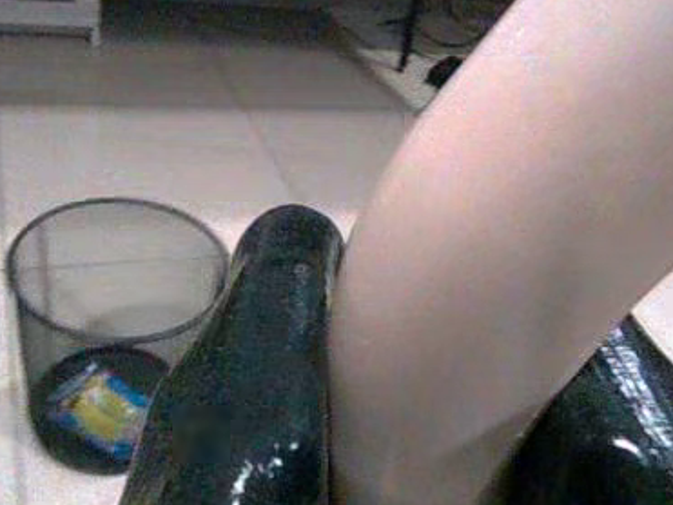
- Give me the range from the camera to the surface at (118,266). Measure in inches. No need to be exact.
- 34 in
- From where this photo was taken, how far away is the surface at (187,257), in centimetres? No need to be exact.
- 85 cm
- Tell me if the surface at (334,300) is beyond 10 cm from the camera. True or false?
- False
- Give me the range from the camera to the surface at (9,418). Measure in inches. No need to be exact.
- 34 in
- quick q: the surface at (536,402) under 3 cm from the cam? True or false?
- False
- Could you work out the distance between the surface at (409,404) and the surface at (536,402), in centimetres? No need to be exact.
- 1 cm
